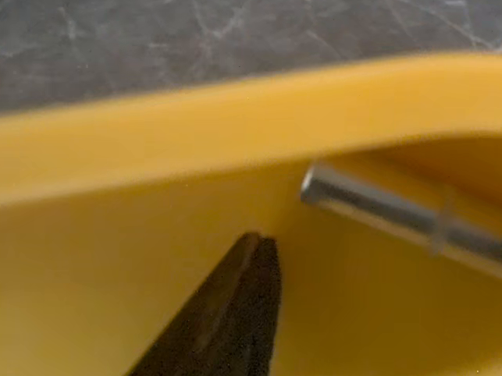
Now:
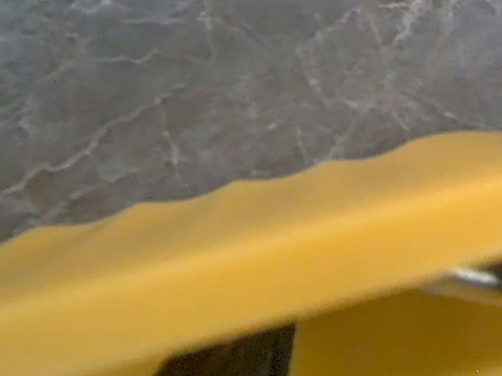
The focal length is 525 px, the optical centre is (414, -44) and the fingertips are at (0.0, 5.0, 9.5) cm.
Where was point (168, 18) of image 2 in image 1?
out of view
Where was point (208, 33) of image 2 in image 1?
out of view
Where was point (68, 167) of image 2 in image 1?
out of view
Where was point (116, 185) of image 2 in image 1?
[15, 60]
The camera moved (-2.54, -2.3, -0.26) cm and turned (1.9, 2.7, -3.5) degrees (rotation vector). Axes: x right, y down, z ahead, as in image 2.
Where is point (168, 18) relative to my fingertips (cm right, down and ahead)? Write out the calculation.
Match in image 1: out of view, so can't triangulate
Depth ≈ 10.1 cm
Right of the camera = (x - centre x) × depth / focal length = (168 - 414) × 10.1 / 525 = -4.7 cm
Down from the camera = (y - centre y) × depth / focal length = (18 - (-44)) × 10.1 / 525 = 1.2 cm
Offset = (right, down, depth) - fingertips = (-4.7, 1.2, 10.1) - (0.0, 5.0, 9.5) = (-4.7, -3.8, 0.6) cm
If I closed now, would that point be between the fingertips? no
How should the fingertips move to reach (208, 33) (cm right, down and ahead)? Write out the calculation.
Match in image 1: out of view, so can't triangulate
Depth ≈ 10.2 cm
Right of the camera = (x - centre x) × depth / focal length = (208 - 414) × 10.2 / 525 = -4.0 cm
Down from the camera = (y - centre y) × depth / focal length = (33 - (-44)) × 10.2 / 525 = 1.5 cm
Offset = (right, down, depth) - fingertips = (-4.0, 1.5, 10.2) - (0.0, 5.0, 9.5) = (-4.0, -3.5, 0.7) cm
If I closed now, would that point be between the fingertips? no
